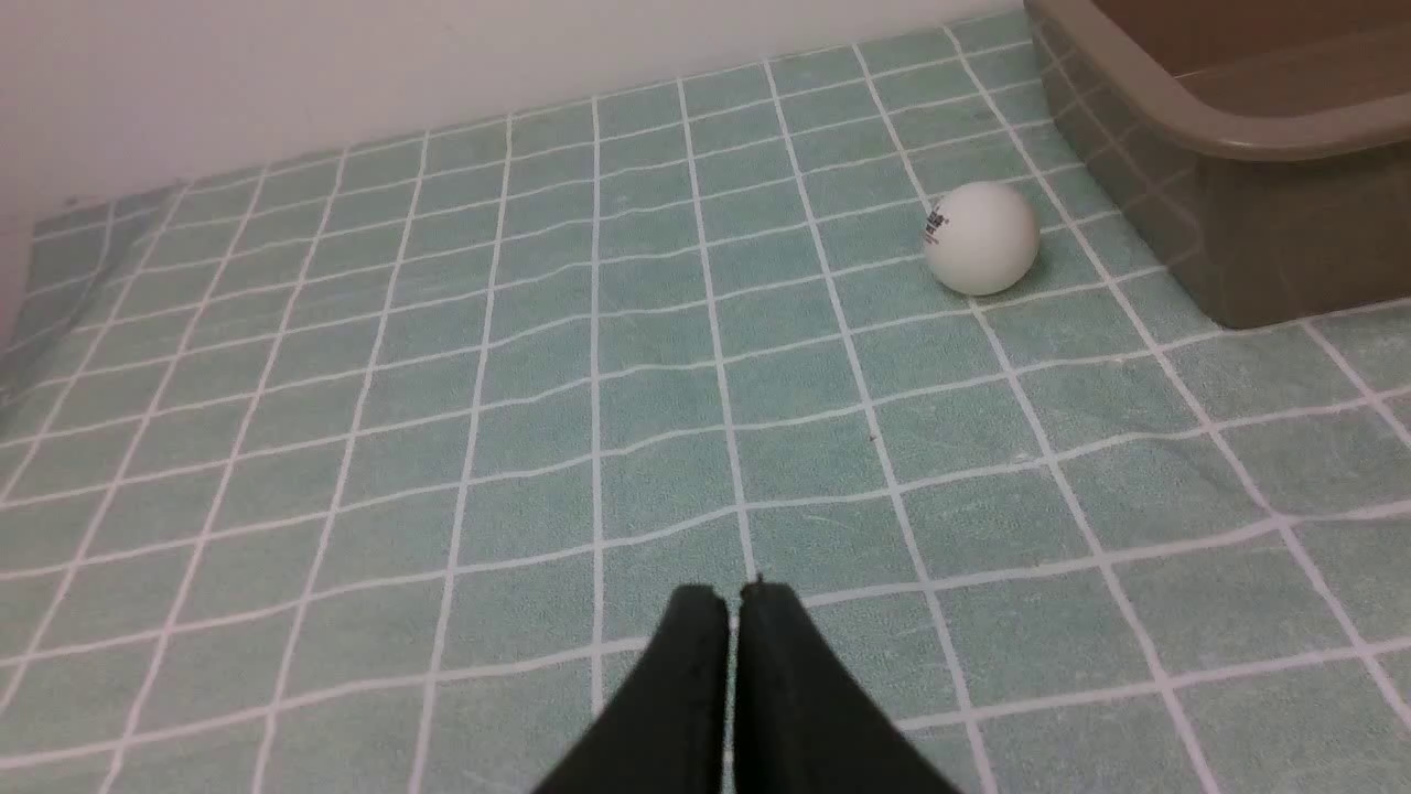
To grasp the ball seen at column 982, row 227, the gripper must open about 0.039 metres.
